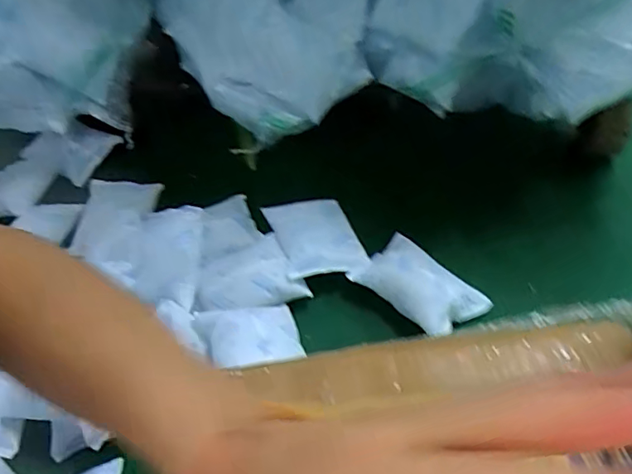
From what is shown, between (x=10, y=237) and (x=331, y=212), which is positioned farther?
(x=331, y=212)

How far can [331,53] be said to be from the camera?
2.443 ft

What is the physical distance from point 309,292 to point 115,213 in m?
0.308

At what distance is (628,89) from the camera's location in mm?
652

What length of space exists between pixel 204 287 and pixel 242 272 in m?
0.055

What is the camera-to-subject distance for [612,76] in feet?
2.096

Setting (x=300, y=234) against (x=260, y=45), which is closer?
(x=260, y=45)

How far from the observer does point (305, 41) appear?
27.77 inches

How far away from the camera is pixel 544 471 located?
29.2 cm

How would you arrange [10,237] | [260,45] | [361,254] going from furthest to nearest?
1. [361,254]
2. [260,45]
3. [10,237]

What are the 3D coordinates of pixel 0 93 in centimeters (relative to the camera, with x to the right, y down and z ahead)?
(-47.1, -21.4, 80.0)

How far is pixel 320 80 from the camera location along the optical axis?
2.488 ft

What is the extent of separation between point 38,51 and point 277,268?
461mm

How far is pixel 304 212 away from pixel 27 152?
53.1 cm

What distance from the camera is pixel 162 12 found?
0.853 metres

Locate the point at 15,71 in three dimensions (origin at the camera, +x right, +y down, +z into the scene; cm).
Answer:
(-43.8, -24.1, 78.3)

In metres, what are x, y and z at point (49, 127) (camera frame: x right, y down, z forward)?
(-0.414, -0.170, 0.833)

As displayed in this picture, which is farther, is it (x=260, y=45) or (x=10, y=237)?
(x=260, y=45)

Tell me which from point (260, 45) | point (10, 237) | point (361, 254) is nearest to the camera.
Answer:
point (10, 237)

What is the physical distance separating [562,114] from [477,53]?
0.439 ft

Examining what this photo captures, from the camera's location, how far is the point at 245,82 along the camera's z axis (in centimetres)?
75.2

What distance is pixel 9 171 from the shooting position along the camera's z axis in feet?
3.100

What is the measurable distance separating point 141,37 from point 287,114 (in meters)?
0.290
